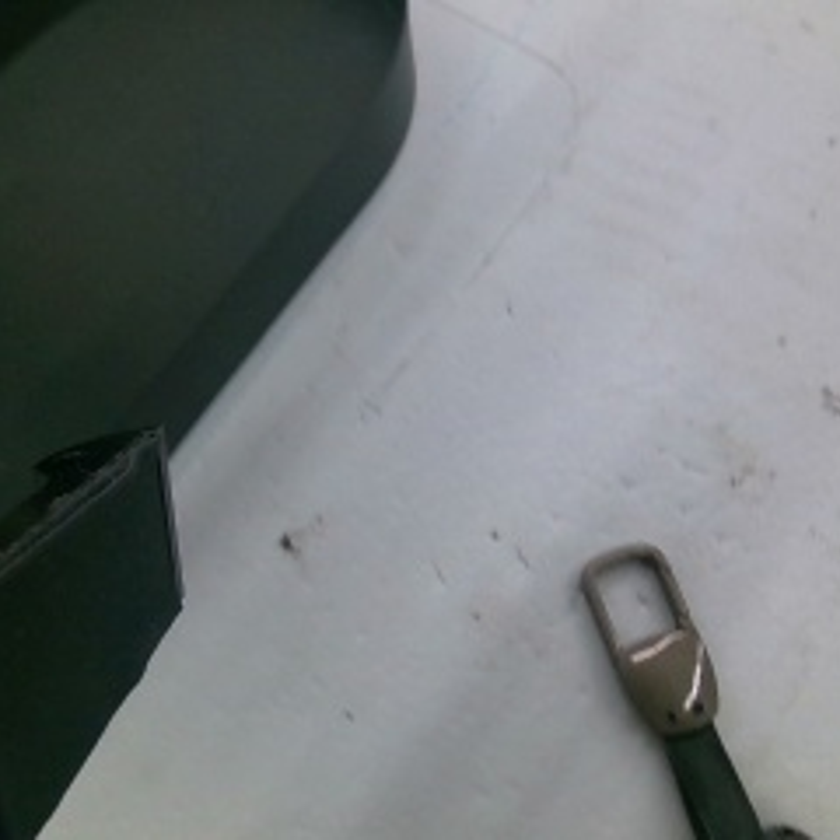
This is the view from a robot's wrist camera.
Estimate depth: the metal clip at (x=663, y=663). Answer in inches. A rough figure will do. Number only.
7
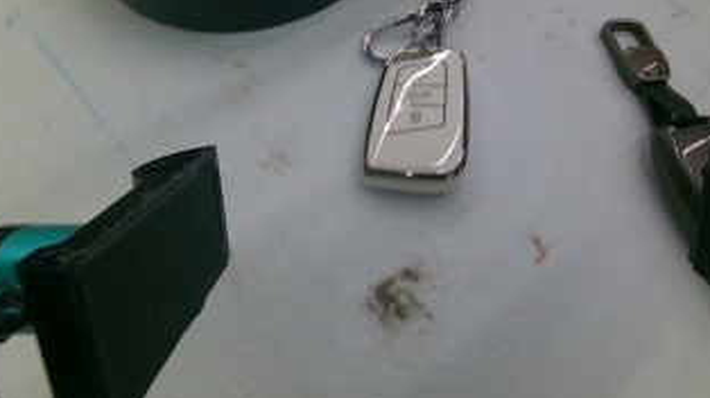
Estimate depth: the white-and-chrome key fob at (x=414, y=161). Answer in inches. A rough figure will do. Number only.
7
